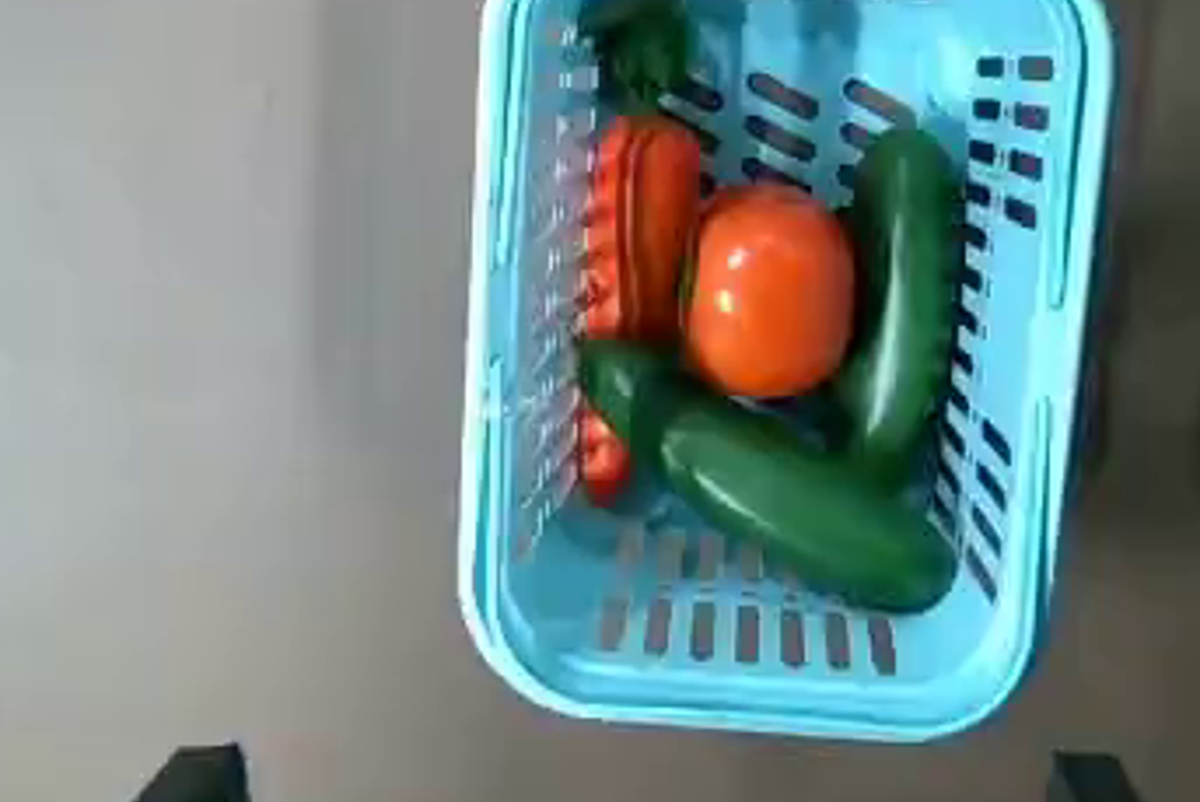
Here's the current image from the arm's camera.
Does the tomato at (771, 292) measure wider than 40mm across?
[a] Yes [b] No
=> a
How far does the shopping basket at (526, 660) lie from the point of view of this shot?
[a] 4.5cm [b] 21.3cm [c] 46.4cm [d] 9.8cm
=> c
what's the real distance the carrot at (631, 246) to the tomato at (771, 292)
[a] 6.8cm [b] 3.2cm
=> a
